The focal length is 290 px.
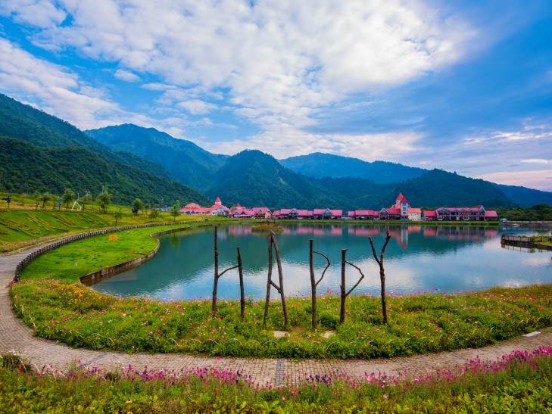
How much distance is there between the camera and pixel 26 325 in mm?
10839

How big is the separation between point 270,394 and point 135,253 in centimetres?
3331

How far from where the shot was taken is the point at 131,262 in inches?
1222

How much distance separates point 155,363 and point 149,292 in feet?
48.8

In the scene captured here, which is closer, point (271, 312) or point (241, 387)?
point (241, 387)

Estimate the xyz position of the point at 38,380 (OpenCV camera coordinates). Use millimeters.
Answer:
(-4887, 3584, 5950)

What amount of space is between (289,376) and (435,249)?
4557 cm

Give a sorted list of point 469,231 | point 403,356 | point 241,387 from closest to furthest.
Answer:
1. point 241,387
2. point 403,356
3. point 469,231

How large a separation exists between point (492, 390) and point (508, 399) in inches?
26.7

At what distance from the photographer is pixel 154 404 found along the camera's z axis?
5.32 m

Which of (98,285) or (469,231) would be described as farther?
(469,231)

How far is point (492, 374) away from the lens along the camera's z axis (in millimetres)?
6317

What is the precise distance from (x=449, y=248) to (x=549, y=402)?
47844 mm

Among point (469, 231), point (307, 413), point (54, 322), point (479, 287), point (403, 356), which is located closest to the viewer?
point (307, 413)

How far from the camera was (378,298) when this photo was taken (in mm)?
14401

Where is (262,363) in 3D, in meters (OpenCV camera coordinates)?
(-0.39, 4.49, 8.30)

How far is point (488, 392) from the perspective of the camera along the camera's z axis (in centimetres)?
581

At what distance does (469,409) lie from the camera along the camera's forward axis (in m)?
5.11

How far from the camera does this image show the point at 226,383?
6.38 metres

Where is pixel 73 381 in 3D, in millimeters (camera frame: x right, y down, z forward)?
(-4265, 3697, 6093)

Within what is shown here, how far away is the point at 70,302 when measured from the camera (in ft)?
43.2

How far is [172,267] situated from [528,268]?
125 feet

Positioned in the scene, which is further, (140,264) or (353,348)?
(140,264)
